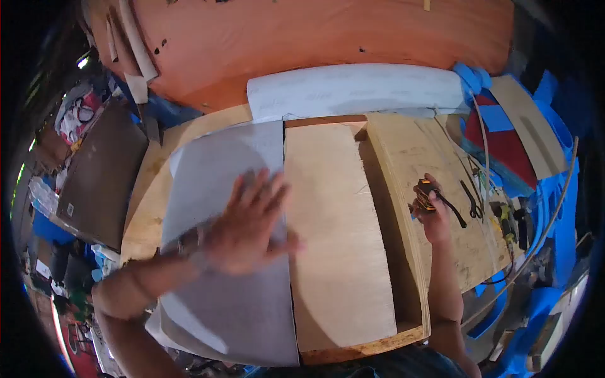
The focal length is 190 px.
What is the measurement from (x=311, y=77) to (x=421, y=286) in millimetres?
896

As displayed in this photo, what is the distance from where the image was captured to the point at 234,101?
1031mm

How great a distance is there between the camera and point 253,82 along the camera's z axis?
81.9 cm

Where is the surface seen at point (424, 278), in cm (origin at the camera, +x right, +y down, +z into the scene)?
(16.1, 12.3, 20.4)

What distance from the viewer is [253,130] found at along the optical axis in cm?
33.8

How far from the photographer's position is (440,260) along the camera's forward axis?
1.019ft

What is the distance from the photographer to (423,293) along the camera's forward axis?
19.6 cm

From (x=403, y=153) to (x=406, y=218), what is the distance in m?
0.670

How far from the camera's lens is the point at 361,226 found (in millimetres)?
247

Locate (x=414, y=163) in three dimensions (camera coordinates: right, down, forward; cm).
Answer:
(48.2, -11.0, 76.1)

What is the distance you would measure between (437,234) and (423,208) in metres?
0.062

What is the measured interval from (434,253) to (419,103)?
2.919 ft

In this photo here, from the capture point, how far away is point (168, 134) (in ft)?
3.513

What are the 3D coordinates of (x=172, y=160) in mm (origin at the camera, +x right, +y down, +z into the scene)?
(-292, -60, 347)

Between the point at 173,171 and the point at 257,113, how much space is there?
0.662 m

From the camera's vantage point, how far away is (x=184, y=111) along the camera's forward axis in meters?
1.025

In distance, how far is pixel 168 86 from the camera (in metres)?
0.852
